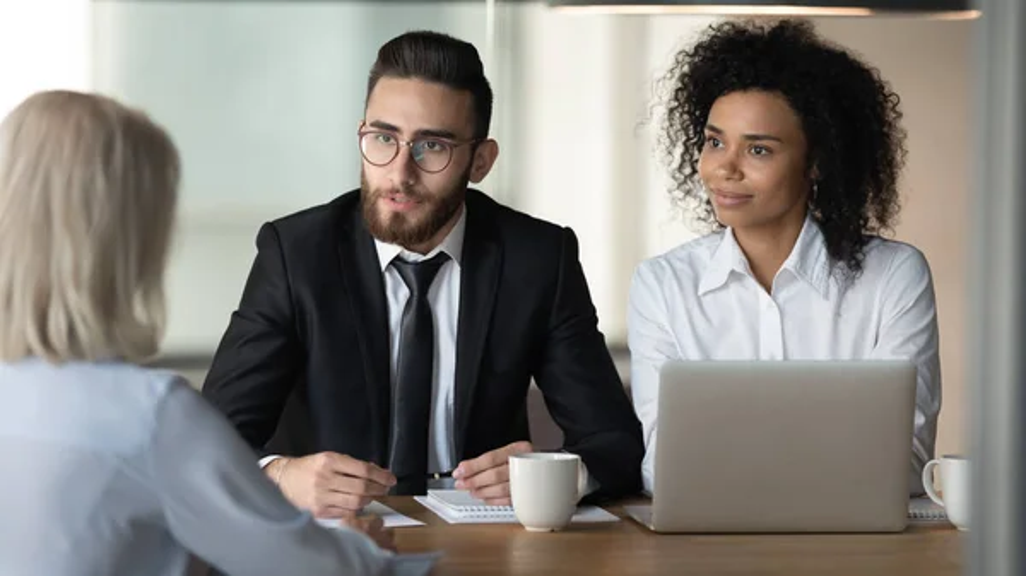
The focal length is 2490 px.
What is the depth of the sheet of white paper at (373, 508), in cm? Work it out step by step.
Endpoints: (318, 520), (422, 521)
True size ≈ 12.3 cm
Size in pixels = √((422 - 318)² + (521 - 520)²) = 104 px
Distance from the camera = focal length · true size / size in pixels = 2490 · 12.3 / 104 = 294.5 cm
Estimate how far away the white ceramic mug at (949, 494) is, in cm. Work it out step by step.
Endpoints: (959, 456), (959, 529)
True size ≈ 8.9 cm
Size in pixels = 529 - 456 = 73 px
Distance from the camera = focal length · true size / size in pixels = 2490 · 8.9 / 73 = 303.6 cm
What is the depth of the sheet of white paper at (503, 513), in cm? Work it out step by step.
Endpoints: (425, 507), (620, 519)
True size ≈ 23.4 cm
Size in pixels = √((620 - 425)² + (519 - 507)²) = 195 px
Distance from the camera = focal length · true size / size in pixels = 2490 · 23.4 / 195 = 298.8 cm
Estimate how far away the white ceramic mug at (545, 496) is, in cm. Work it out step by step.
Endpoints: (546, 452), (546, 531)
True size ≈ 9.2 cm
Size in pixels = 531 - 452 = 79 px
Distance from the camera = focal length · true size / size in pixels = 2490 · 9.2 / 79 = 290.0 cm
